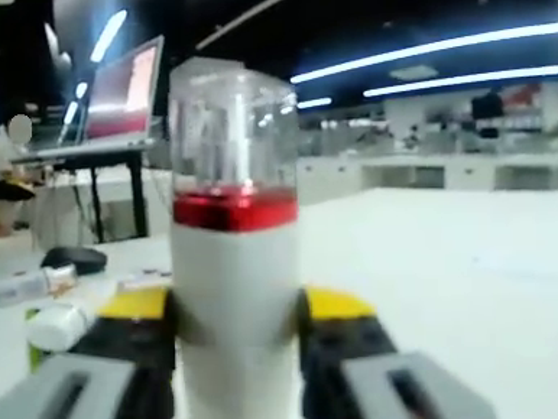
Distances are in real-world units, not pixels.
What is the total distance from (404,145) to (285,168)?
5408mm

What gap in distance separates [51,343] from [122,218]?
1833 mm

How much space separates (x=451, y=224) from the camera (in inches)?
20.20

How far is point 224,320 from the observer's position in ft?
0.318

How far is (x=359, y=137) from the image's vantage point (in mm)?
4836

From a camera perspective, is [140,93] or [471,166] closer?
[140,93]

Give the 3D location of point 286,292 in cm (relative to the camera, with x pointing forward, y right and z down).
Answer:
(10.7, 0.3, 3.0)

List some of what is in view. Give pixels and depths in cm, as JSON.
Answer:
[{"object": "white bottle", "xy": [234, 249], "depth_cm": 9.4}]

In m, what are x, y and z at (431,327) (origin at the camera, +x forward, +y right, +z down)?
(0.225, 0.132, 0.106)

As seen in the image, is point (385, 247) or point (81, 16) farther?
point (81, 16)

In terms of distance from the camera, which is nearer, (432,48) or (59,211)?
(59,211)

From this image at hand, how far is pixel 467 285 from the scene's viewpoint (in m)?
0.281

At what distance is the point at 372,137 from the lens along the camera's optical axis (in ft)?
15.708

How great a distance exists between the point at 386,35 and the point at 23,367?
16.038 feet

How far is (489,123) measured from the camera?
3.803 m

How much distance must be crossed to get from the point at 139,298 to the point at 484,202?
2.599ft

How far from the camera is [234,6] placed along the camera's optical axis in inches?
120.22

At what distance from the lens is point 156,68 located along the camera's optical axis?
1.867 ft
